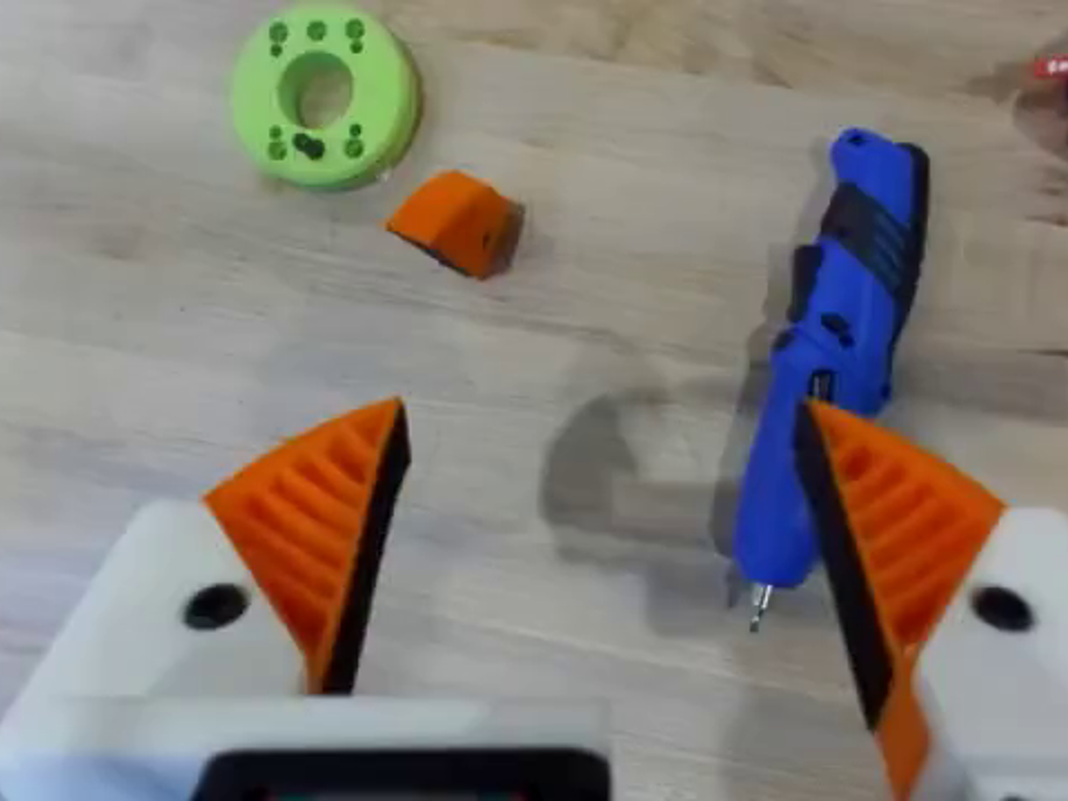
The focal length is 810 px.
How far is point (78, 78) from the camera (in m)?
0.420
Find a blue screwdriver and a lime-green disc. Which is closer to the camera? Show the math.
Blue screwdriver: at (859, 268), depth: about 34.8 cm
Lime-green disc: at (319, 41), depth: about 38.8 cm
Compare the depths: 34.8 < 38.8
Answer: blue screwdriver
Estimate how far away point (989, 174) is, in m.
0.381
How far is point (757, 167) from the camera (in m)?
0.390
